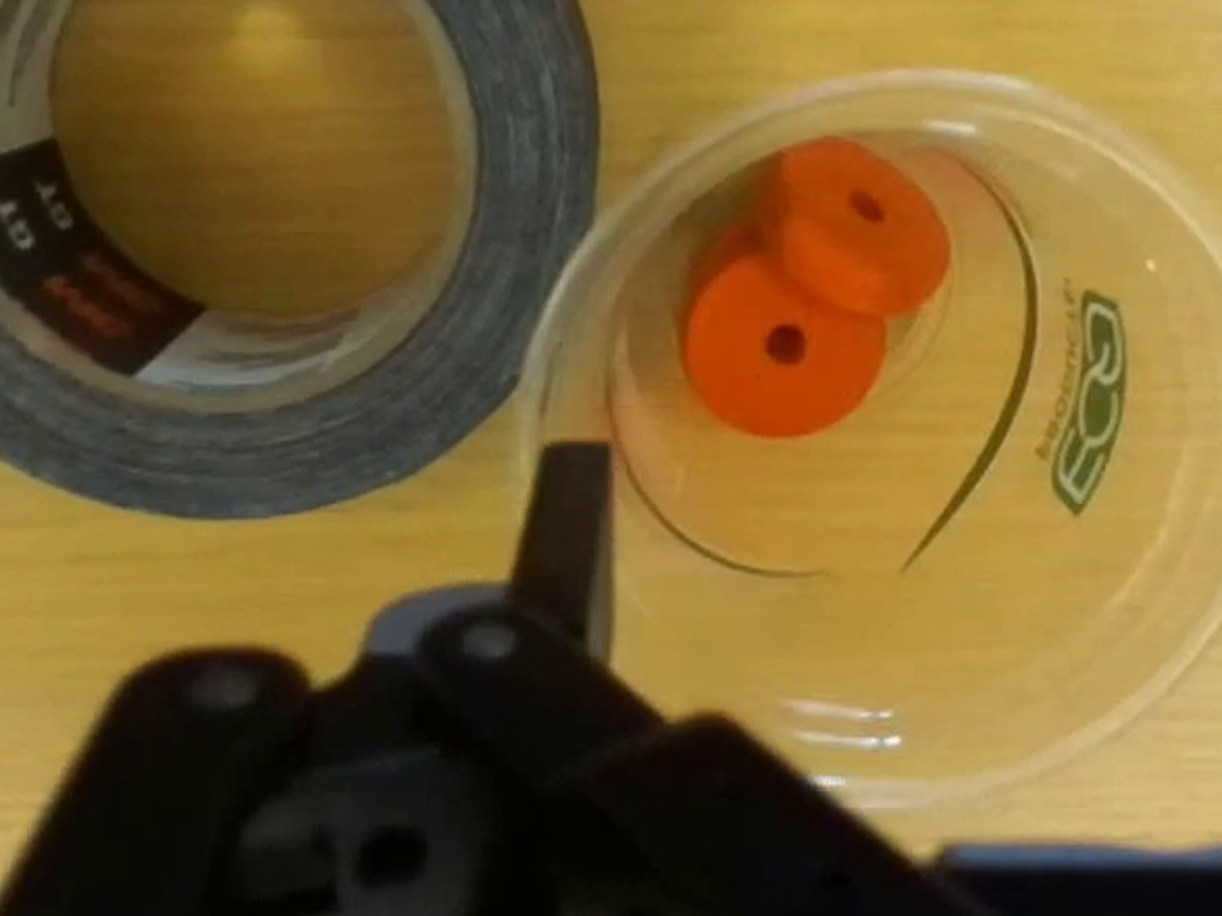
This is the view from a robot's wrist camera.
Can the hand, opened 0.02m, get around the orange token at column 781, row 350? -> no
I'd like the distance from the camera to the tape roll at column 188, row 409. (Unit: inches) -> 9.5in.
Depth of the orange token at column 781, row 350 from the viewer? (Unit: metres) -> It's about 0.268m away.
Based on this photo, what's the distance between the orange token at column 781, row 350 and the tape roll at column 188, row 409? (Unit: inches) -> Somewhere around 3.9in.
